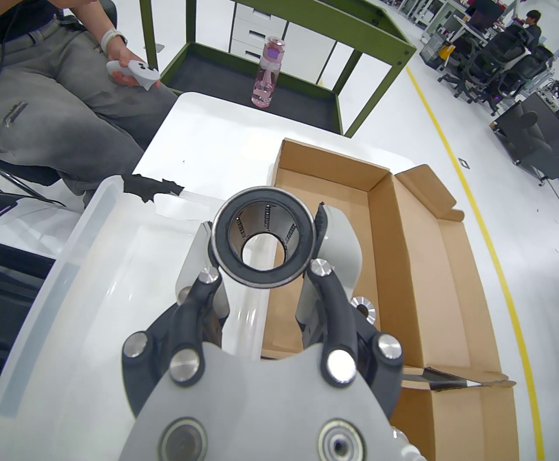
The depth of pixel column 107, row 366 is twenty-three centimetres.
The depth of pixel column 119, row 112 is fifty-one centimetres.
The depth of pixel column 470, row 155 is two hundred seven centimetres.
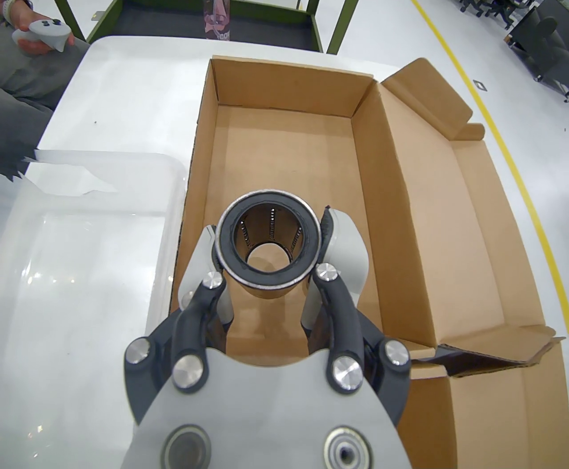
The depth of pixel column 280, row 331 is twenty-two centimetres.
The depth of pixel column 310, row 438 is five centimetres.
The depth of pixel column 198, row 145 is twenty-one centimetres.
